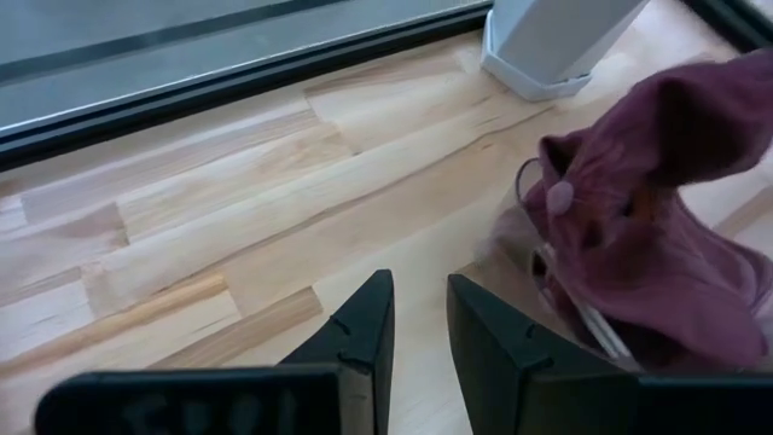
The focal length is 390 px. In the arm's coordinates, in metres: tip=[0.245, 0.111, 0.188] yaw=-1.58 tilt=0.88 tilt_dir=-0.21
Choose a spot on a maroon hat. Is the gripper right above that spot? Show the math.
Maroon hat: pixel (654, 218)
Going straight down, the gripper lands at: (343, 377)
Gap right in the picture ≈ 0.169 m
Gap up in the picture ≈ 0.079 m
Picture right, in the arm's axes = (cos(yaw), sin(yaw)) = (cos(-1.58), sin(-1.58)) = (-0.009, -1.000)
Picture up, in the arm's axes = (-sin(yaw), cos(yaw)) = (1.000, -0.009)
Move = gap right × picture right + gap up × picture up = 0.169 × (-0.009, -1.000) + 0.079 × (1.000, -0.009) = (0.077, -0.170) m
New position = tip + move = (0.245, 0.111) + (0.077, -0.170) = (0.322, -0.059) m
Length of the move = √(0.077² + (-0.170)²) = 0.187 m
Lined up (within 0.02 m)? 0.187 ≥ 0.02, so no
